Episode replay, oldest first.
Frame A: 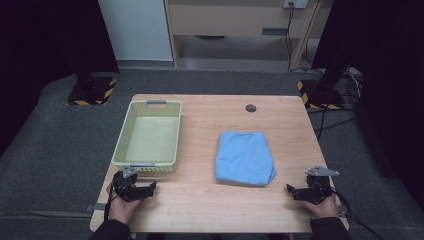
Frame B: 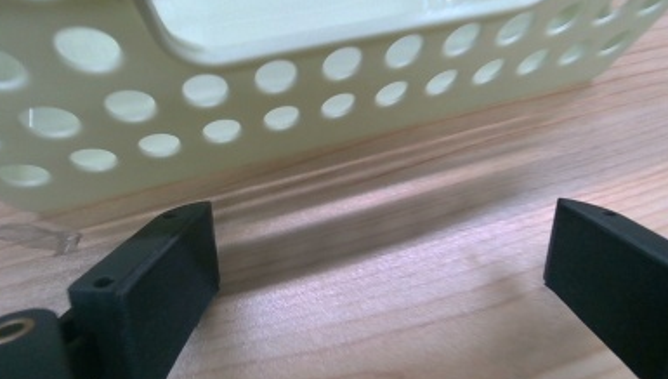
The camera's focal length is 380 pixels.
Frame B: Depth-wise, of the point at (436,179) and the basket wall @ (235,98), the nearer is the basket wall @ (235,98).
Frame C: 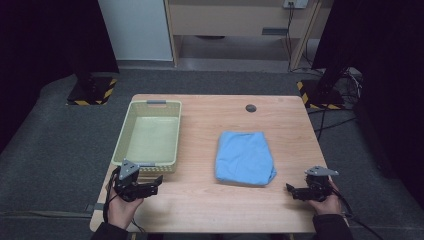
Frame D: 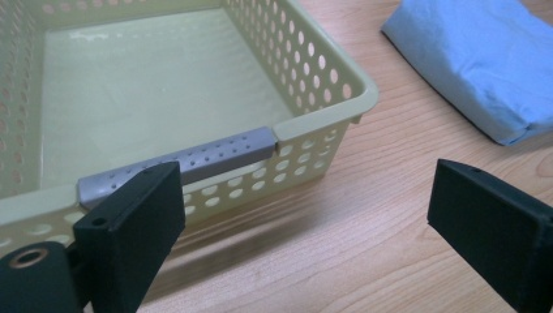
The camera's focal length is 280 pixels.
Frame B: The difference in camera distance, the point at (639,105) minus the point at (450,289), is 3 cm.
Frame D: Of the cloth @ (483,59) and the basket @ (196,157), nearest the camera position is the basket.
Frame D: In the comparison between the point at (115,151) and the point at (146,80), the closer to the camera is the point at (115,151).
